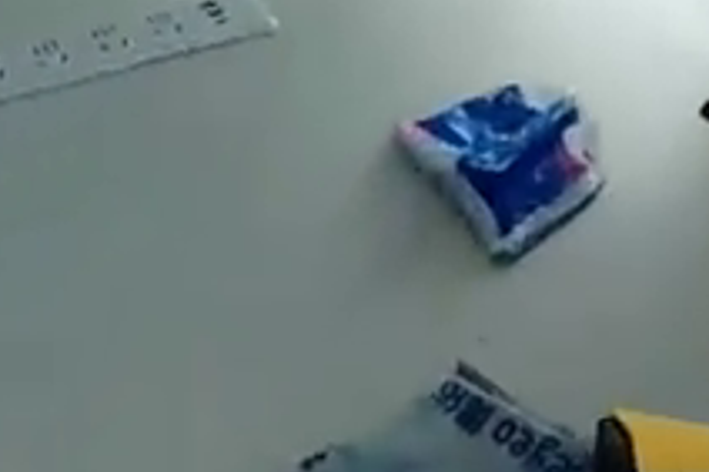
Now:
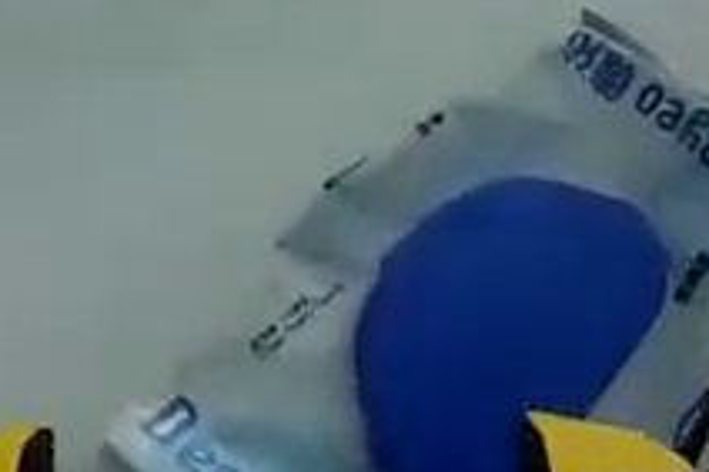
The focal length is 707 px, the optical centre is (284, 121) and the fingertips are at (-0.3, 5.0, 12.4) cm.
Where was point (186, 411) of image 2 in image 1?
out of view
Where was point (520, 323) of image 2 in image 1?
out of view
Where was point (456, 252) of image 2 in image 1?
out of view
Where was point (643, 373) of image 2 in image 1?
out of view
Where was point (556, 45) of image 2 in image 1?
[429, 392]
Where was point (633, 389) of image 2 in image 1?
out of view
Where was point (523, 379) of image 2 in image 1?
out of view
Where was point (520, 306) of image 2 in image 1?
out of view
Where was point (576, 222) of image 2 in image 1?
out of view
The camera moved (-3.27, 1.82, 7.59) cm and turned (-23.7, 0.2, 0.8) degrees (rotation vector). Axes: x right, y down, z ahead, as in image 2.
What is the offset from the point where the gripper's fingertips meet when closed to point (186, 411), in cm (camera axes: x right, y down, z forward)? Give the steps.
Same point in image 1: out of view, so can't triangulate
Estimated depth ≈ 16.0 cm
Right of the camera ≈ -2.4 cm
Down from the camera ≈ 7.0 cm
Offset = (right, down, depth) - fingertips = (-2.4, 7.0, 16.0) - (-0.3, 5.0, 12.4) = (-2.1, 2.0, 3.6) cm
Between the fingers? no
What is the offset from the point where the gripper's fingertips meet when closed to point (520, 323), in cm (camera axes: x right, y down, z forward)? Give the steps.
Same point in image 1: out of view, so can't triangulate
Estimated depth ≈ 18.0 cm
Right of the camera ≈ 6.4 cm
Down from the camera ≈ 5.5 cm
Offset = (right, down, depth) - fingertips = (6.4, 5.5, 18.0) - (-0.3, 5.0, 12.4) = (6.7, 0.5, 5.6) cm
Between the fingers? no
